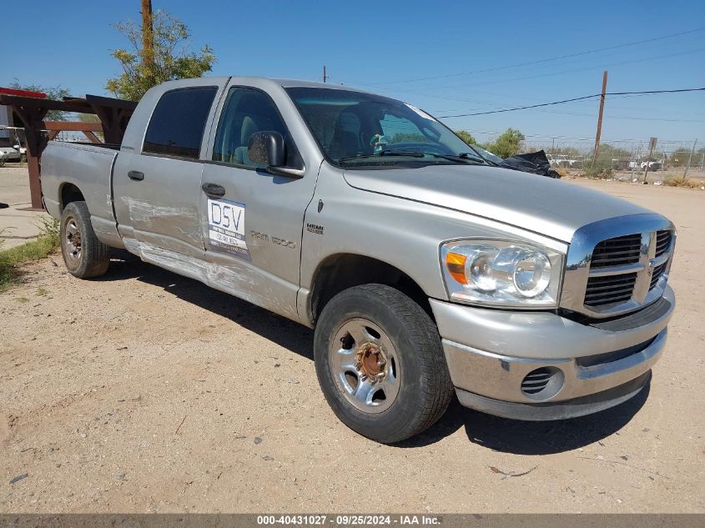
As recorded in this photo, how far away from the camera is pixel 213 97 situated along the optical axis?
13.4ft

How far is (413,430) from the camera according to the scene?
109 inches

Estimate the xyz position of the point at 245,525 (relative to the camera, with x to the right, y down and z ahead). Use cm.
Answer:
(-46, 112, 234)

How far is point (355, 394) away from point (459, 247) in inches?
42.6

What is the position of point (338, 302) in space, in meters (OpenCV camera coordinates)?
(-0.08, 0.21, 3.00)

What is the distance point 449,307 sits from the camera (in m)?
2.48

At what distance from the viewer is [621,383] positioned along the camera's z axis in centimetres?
266

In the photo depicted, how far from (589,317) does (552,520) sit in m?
0.92

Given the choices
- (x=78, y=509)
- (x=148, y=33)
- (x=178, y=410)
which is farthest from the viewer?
(x=148, y=33)

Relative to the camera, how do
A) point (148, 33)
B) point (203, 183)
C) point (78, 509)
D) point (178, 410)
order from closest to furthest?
point (78, 509)
point (178, 410)
point (203, 183)
point (148, 33)

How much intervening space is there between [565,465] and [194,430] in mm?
2008

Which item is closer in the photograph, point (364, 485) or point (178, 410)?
point (364, 485)

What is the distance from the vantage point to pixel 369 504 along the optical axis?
2494mm

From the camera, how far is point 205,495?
8.23 feet

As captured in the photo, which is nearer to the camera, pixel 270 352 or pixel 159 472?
pixel 159 472

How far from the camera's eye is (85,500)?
2447 millimetres

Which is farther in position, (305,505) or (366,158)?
(366,158)

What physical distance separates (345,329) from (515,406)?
38.6 inches

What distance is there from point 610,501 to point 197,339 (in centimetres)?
306

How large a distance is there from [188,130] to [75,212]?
6.83 ft

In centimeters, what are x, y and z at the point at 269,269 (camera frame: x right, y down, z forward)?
(-53, 4, 348)

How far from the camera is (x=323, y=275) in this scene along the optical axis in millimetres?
3217

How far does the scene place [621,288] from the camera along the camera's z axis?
266 centimetres
